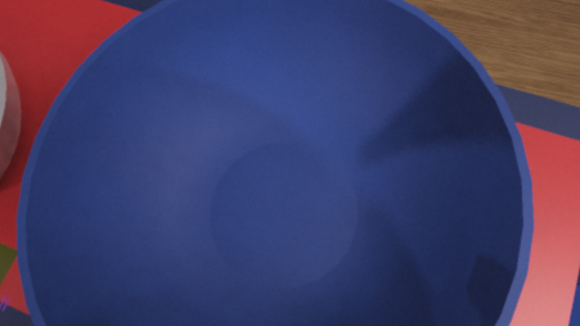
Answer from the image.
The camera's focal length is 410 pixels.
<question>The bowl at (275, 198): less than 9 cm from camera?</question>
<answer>No.</answer>
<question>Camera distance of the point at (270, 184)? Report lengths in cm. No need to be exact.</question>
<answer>18</answer>
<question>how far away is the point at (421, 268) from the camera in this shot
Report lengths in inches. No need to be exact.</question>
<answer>6</answer>
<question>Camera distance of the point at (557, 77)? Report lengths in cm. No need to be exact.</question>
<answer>108</answer>
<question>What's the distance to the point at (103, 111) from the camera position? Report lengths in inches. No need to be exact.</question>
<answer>6</answer>
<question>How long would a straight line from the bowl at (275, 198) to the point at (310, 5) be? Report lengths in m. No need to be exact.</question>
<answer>0.08</answer>
